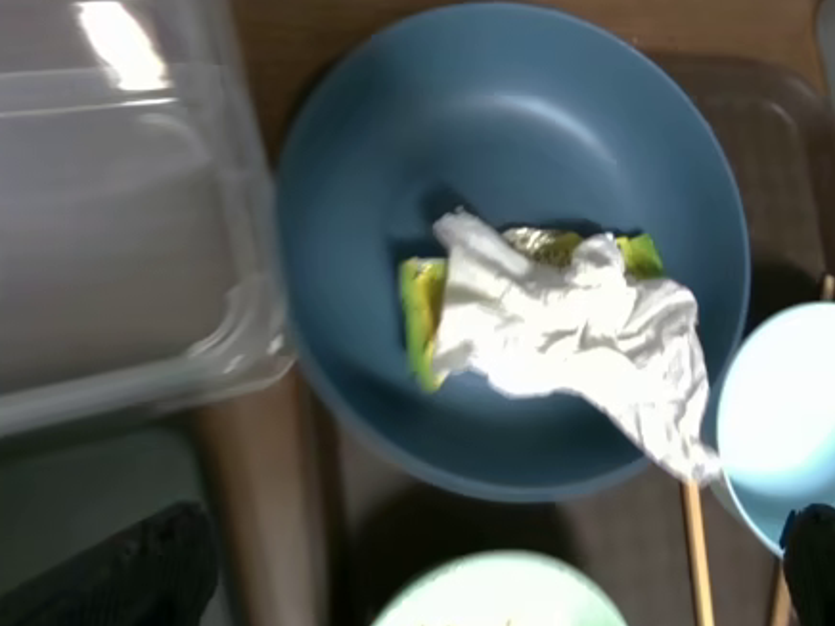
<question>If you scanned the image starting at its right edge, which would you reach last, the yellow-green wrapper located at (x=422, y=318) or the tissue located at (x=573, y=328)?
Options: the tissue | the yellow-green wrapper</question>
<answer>the yellow-green wrapper</answer>
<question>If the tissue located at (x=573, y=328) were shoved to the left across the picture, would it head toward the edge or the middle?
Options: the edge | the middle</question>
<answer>the middle</answer>
